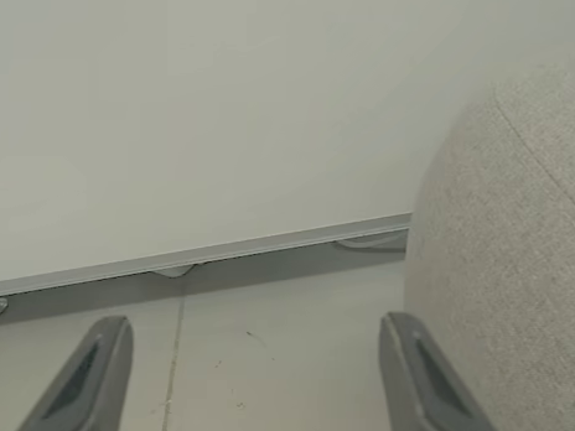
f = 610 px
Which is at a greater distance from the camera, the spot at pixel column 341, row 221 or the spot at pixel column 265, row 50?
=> The spot at pixel column 341, row 221
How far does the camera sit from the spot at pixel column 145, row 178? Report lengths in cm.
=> 62.1 cm
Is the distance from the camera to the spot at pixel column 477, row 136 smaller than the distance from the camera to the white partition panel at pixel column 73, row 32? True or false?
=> True
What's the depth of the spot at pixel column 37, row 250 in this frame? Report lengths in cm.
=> 65.5 cm
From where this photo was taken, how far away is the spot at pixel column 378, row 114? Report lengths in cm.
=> 61.4 cm
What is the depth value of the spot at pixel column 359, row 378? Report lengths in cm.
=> 57.0 cm
